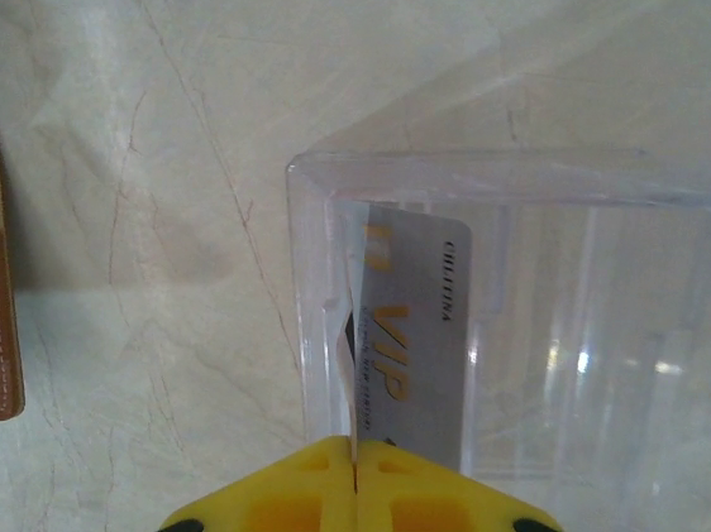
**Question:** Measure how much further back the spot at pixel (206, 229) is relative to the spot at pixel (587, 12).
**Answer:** 1.0 inches

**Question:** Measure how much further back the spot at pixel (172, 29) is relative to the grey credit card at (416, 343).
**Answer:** 1.4 inches

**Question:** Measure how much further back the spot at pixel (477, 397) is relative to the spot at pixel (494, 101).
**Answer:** 1.0 inches

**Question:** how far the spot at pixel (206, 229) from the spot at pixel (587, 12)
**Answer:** 4.6 inches

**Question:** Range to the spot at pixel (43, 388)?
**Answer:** 6.9 inches

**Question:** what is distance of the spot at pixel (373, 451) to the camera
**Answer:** 3.3 inches

